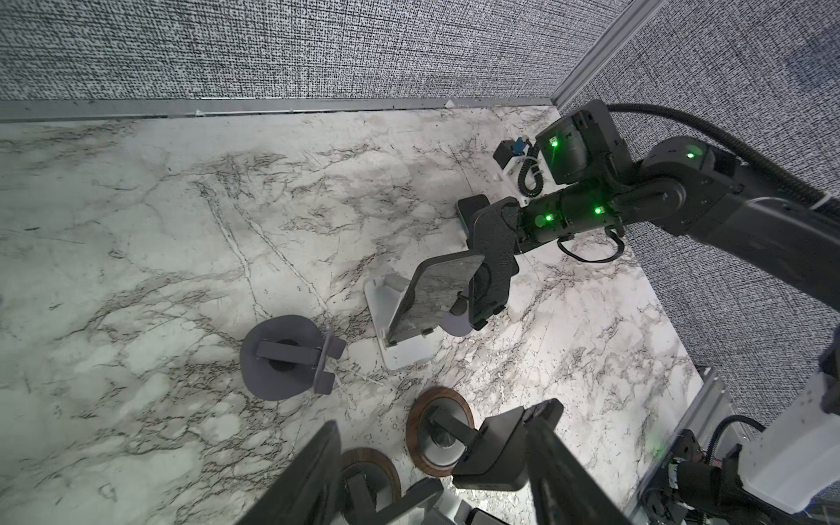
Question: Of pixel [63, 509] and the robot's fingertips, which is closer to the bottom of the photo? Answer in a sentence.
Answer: Pixel [63, 509] is closer to the bottom edge than the robot's fingertips.

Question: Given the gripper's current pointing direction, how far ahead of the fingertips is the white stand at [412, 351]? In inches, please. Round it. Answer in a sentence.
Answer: Along the gripper's pointing direction, the white stand at [412, 351] lies ahead of the fingertips by 9 inches.

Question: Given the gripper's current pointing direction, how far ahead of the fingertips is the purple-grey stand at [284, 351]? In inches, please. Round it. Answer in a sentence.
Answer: Along the gripper's pointing direction, the purple-grey stand at [284, 351] lies ahead of the fingertips by 7 inches.

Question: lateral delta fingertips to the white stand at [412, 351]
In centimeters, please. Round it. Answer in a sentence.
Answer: To line the gripper up with the white stand at [412, 351], it needs to move 2 centimeters to the left.

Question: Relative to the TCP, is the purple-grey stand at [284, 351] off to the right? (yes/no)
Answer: no

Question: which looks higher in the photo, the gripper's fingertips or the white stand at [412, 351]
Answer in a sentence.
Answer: In the photo, the white stand at [412, 351] appears higher than the gripper's fingertips.

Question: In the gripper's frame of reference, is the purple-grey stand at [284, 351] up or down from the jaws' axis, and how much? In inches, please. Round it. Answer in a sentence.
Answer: The up/down move of the end effector in its own frame that lines it up with the purple-grey stand at [284, 351] is 5 inches down.

